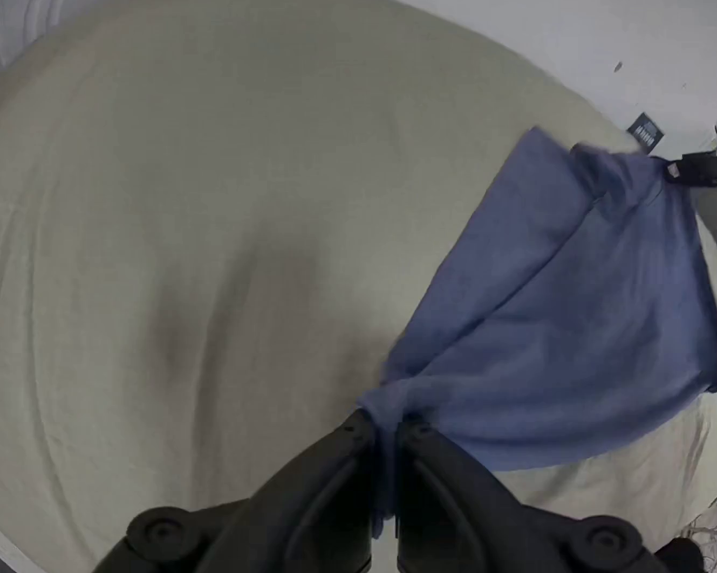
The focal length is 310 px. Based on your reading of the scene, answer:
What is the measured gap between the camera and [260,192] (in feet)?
0.62

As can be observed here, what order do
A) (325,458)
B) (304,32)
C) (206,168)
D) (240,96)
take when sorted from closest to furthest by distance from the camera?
1. (325,458)
2. (206,168)
3. (240,96)
4. (304,32)

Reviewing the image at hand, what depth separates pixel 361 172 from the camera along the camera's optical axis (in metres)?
0.22

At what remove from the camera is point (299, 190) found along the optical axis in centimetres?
19.9

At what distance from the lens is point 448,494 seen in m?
0.06

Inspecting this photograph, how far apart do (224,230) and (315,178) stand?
7.4cm

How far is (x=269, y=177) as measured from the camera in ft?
0.65

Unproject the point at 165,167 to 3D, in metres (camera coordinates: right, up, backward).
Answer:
(-0.137, 0.082, -0.179)

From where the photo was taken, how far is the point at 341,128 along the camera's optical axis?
236mm

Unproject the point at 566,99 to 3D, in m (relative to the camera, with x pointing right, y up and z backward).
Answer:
(0.518, 0.486, -0.562)

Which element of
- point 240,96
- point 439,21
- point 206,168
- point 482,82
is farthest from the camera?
point 439,21

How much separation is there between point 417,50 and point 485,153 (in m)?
0.26

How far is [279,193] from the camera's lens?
0.636ft

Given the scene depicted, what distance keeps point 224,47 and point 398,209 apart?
0.946ft

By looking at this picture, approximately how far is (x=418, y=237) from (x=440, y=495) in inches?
6.79

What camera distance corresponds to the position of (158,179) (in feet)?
0.57

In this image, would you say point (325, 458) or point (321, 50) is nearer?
point (325, 458)

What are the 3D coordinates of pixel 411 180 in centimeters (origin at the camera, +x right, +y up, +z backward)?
(4.1, 8.5, -23.1)

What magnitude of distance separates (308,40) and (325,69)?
87 millimetres

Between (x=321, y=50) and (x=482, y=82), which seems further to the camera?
(x=482, y=82)

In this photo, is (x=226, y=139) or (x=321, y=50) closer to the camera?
(x=226, y=139)

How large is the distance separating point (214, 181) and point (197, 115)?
3.22 inches

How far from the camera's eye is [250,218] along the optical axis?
0.18m
